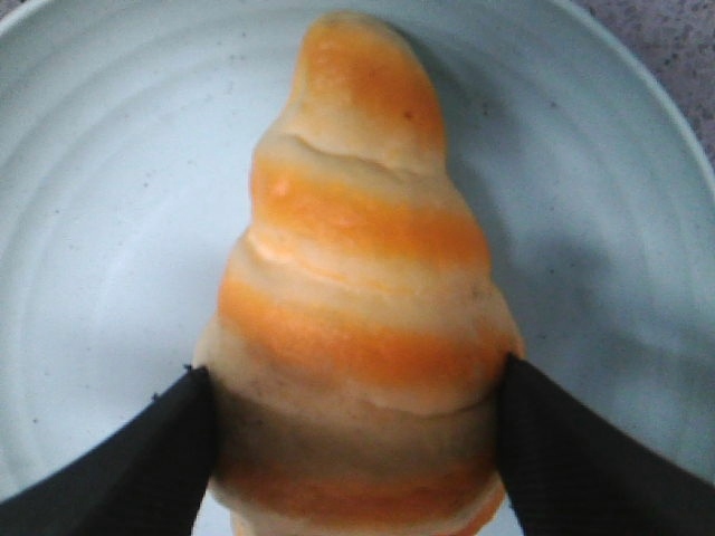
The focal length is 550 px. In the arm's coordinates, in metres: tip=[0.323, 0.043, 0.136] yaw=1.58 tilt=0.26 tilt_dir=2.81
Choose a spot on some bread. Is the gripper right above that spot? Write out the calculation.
Bread: pixel (361, 334)
Where the gripper would land: (365, 404)
Error right in the image ≈ -0.002 m
Error up in the image ≈ 0.020 m
Image right, in the arm's axes = (cos(yaw), sin(yaw)) = (cos(1.58), sin(1.58)) = (-0.009, 1.000)
Image up, in the arm's axes = (-sin(yaw), cos(yaw)) = (-1.000, -0.009)
Move = error right × image right + error up × image up = -0.002 × (-0.009, 1.000) + 0.020 × (-1.000, -0.009) = (-0.020, -0.002) m
New position = tip + move = (0.323, 0.043) + (-0.020, -0.002) = (0.303, 0.041) m
Distance to move = √((-0.020)² + (-0.002)²) = 0.02010 m
Lined up (within 0.02 m)? 0.02010 ≥ 0.02, so no
